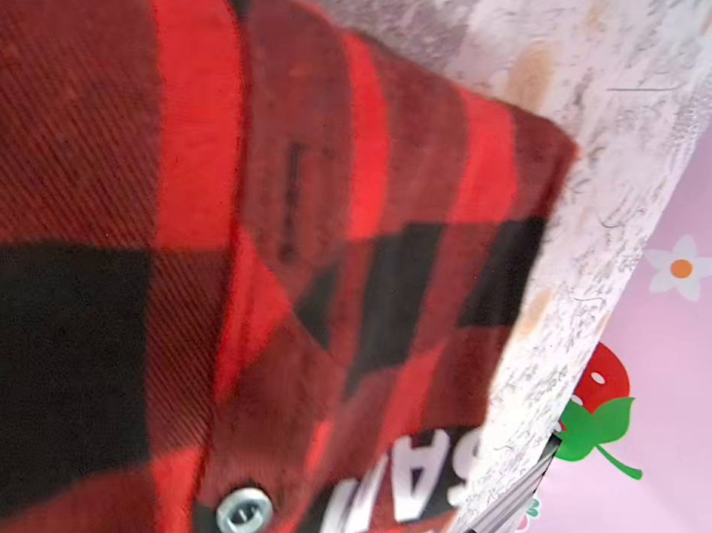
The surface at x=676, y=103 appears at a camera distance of 42 cm.
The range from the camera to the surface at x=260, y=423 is 10 cm.
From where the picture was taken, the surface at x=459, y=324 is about 18 cm away.
